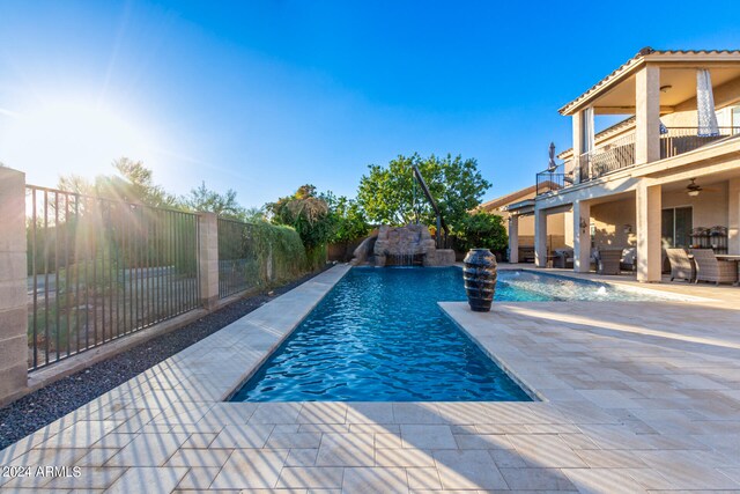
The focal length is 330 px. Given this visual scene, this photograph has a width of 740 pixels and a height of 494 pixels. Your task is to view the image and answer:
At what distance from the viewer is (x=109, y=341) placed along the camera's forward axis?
4.34 m

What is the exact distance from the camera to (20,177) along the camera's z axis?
116 inches

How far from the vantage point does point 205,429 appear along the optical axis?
2396mm

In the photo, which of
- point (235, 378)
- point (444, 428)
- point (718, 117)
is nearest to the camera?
point (444, 428)

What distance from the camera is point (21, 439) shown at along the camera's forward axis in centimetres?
230

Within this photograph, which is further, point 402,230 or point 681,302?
point 402,230

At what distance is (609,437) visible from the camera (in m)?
2.26

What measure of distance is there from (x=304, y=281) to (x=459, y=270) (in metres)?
8.30

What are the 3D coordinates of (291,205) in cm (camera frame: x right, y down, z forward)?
(-361, -192, 1534)

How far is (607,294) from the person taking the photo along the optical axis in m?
9.08

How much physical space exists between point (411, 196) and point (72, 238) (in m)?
22.4

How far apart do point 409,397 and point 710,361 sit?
3.44 m

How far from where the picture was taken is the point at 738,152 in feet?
26.4

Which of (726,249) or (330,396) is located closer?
(330,396)

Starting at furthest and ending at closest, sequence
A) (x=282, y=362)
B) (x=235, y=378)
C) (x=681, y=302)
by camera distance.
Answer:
(x=681, y=302)
(x=282, y=362)
(x=235, y=378)

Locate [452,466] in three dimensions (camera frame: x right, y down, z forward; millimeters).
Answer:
(490, 1301, 1966)

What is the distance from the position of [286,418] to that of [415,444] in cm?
102

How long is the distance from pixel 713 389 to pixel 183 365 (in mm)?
5260

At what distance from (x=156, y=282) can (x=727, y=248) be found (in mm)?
16161

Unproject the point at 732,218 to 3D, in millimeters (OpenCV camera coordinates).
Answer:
(11713, -934, 10727)

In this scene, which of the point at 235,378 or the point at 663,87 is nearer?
the point at 235,378

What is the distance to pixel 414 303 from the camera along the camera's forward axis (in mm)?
8328

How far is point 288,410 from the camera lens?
2709 millimetres
